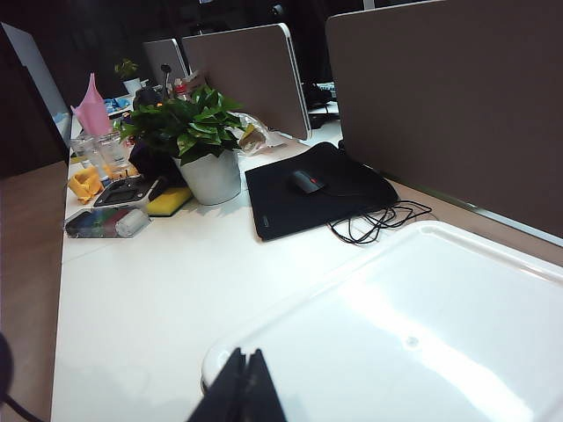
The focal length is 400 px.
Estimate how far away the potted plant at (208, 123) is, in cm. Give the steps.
Physical size ~ 19.1 cm
Edges: (176, 164), (229, 98)
Size in the image = sqrt((229 - 176)**2 + (164 - 98)**2) = 85 px
Depth = focal length * physical size / size in the image = 400 * 19.1 / 85 = 89.9 cm
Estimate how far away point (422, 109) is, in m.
0.700
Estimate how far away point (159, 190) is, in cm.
104.9
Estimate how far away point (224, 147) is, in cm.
88.0
